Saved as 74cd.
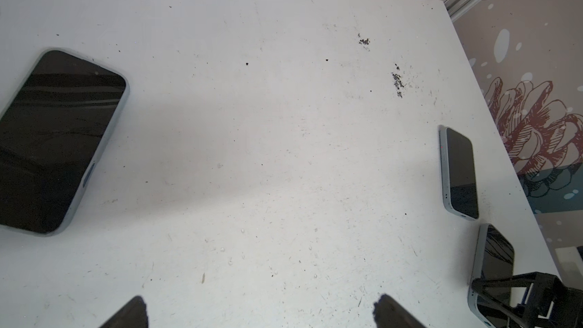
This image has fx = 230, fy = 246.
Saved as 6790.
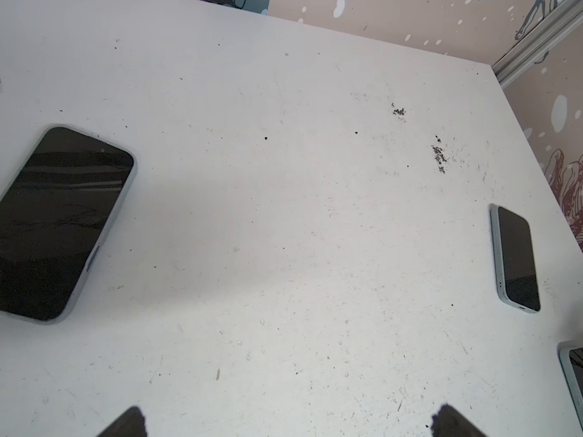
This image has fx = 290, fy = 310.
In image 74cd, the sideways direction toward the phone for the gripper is left.
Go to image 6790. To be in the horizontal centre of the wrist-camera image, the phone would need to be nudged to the right.
